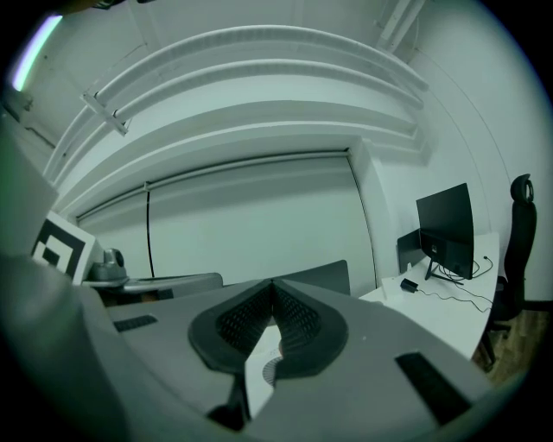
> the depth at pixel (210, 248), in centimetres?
77.9 cm.
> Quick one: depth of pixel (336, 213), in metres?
0.883 m.
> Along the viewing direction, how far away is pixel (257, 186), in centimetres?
That's 87.3 cm.
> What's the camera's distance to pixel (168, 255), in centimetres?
74.5 cm or so.
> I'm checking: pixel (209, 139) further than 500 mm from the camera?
yes
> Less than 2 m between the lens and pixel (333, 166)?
yes
